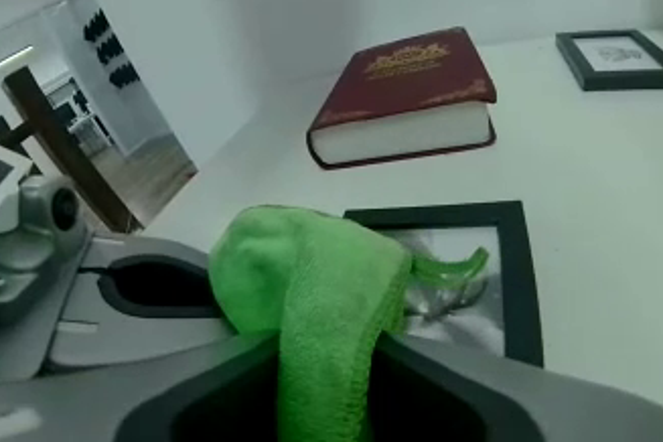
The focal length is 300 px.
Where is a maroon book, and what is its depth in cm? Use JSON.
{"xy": [412, 96], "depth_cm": 24.0}
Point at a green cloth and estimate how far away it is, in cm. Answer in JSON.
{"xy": [315, 276], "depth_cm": 10.1}
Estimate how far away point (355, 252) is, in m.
0.110
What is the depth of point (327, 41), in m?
0.490
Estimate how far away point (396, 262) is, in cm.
11.1
